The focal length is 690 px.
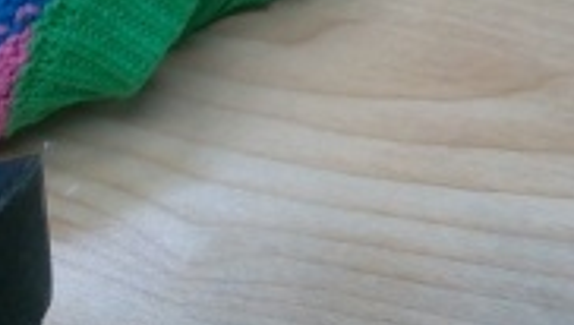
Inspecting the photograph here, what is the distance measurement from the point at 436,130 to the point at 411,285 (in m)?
0.04

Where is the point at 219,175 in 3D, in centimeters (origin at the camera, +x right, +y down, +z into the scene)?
(-1.5, 0.3, 14.7)

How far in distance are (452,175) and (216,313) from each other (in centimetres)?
5.8

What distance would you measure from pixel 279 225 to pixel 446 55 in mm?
62

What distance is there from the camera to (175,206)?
142mm

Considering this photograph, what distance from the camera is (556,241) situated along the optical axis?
13.7cm

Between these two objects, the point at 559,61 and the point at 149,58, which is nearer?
the point at 149,58

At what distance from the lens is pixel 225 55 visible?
0.17m

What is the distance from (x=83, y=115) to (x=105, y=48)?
2.8 cm

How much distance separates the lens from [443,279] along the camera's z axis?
132 millimetres

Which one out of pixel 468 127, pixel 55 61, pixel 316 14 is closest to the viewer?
pixel 55 61

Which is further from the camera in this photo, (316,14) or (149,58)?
(316,14)

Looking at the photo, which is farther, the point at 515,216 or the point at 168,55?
the point at 168,55

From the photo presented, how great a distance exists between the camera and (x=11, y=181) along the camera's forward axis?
0.09 metres

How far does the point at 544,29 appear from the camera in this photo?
0.17m

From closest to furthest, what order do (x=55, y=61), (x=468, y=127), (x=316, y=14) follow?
(x=55, y=61) < (x=468, y=127) < (x=316, y=14)

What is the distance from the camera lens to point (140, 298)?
5.12 inches

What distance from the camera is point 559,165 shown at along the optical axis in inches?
5.83

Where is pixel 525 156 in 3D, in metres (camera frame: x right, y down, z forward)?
(0.051, -0.001, 0.149)

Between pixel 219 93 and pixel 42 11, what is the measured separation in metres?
0.05

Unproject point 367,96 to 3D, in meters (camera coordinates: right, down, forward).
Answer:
(0.018, -0.015, 0.160)

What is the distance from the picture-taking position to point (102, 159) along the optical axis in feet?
0.49

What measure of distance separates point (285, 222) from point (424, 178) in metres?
0.03
